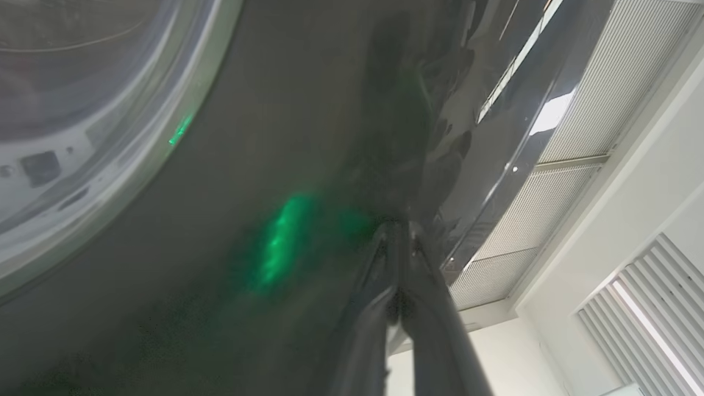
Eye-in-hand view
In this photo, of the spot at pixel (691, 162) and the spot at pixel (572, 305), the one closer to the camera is the spot at pixel (691, 162).
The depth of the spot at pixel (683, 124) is one hundred sixty-four centimetres.
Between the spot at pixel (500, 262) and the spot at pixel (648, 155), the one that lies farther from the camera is the spot at pixel (500, 262).
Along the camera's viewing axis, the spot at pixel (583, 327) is two hundred twenty-five centimetres out.
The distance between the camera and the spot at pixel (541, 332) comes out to two hundred fifty-seven centimetres.
